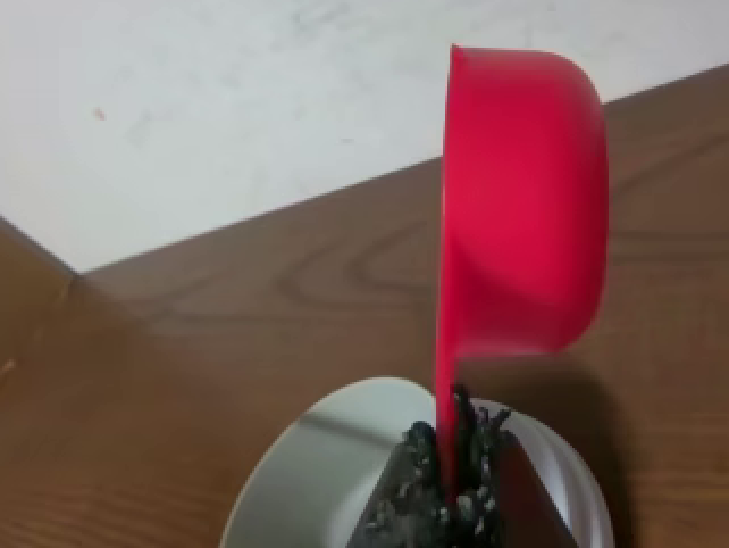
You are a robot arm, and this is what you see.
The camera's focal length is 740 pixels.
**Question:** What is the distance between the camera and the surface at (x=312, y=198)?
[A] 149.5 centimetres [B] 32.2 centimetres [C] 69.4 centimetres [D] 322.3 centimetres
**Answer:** C

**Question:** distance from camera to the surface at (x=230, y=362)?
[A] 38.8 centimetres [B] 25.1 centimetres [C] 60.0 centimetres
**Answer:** C

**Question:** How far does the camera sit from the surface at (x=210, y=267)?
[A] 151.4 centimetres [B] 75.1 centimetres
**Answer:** B

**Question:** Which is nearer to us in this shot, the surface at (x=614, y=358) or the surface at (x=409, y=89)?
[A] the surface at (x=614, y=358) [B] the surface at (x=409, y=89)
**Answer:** A

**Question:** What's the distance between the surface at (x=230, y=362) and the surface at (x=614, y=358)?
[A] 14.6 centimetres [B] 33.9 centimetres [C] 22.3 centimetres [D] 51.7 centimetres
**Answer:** B

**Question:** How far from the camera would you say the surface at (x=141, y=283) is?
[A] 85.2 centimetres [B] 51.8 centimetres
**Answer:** A

